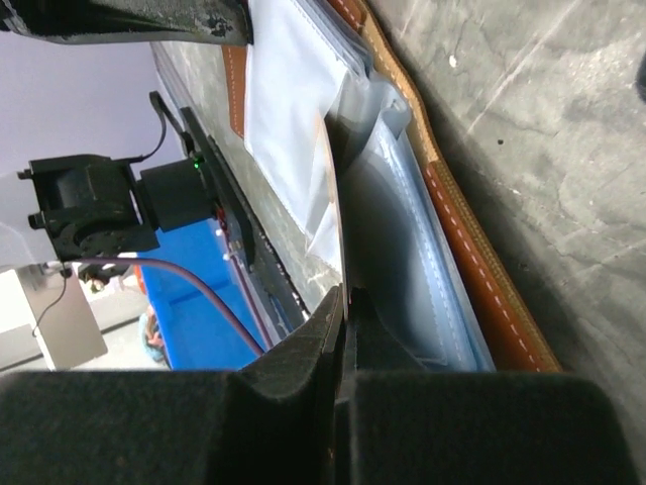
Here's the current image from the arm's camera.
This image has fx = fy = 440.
is the spot at pixel [348, 364] closer than 0.06 meters to the camera
=> no
is the spot at pixel [625, 135] closer than 0.024 meters to the camera
=> no
is the spot at pixel [582, 98] closer than 0.041 meters to the camera
=> no
